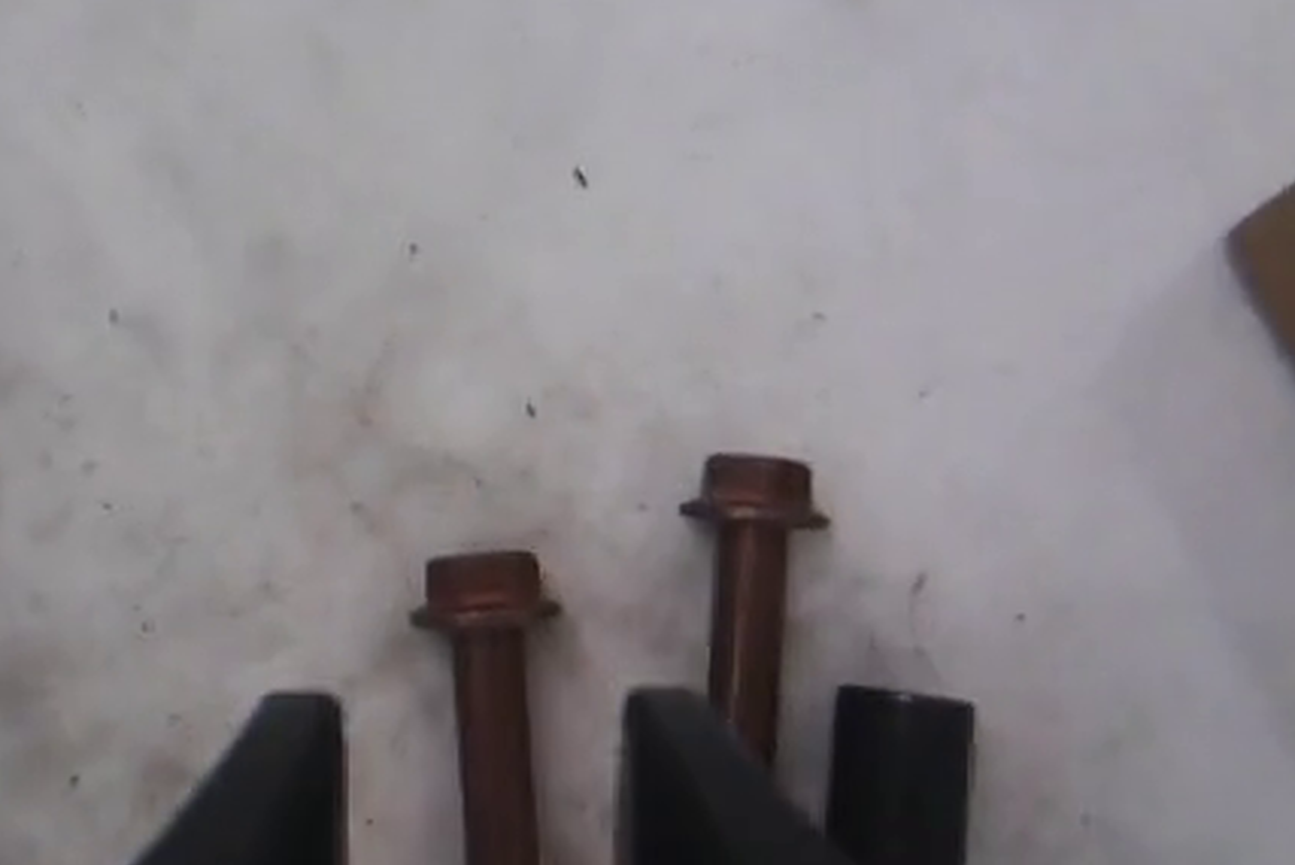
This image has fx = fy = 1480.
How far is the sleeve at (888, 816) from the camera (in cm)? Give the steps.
Physical size ≈ 1.7 cm
Edge pixels: (825, 812), (964, 821)
Size in the image = √((964 − 825)² + (821 − 812)²) = 139 px
Distance = focal length × physical size / size in the image = 1480 × 1.7 / 139 = 18.1 cm
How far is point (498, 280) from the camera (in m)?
0.216
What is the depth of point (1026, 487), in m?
0.211
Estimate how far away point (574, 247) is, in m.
0.217
